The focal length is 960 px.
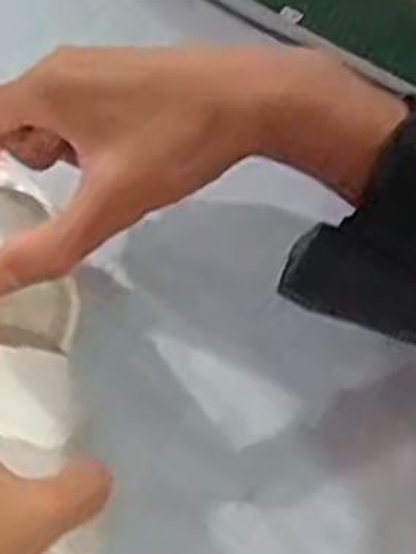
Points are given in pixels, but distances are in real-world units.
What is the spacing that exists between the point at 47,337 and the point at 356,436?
13.8 cm

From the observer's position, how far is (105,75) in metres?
0.39

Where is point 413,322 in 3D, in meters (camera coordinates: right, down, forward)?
(0.085, 0.019, 0.399)

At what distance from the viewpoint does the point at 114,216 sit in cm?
37.8

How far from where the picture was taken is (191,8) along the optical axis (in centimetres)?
53.8

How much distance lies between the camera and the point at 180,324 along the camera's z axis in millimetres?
452

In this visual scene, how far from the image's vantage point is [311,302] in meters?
0.40

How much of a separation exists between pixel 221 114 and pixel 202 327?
11.8cm

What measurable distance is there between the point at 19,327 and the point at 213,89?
132 millimetres

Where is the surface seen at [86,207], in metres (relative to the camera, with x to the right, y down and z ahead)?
(-0.046, -0.027, 0.376)

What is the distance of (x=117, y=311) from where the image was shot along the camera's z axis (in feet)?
1.51

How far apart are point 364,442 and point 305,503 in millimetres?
38

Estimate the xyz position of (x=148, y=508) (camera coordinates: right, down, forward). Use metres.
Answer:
(-0.022, 0.087, 0.387)

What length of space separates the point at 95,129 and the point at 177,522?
0.511 feet

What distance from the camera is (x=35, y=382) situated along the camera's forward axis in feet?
1.24

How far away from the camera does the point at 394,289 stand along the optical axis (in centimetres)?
39.4

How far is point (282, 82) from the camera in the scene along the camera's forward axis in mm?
371
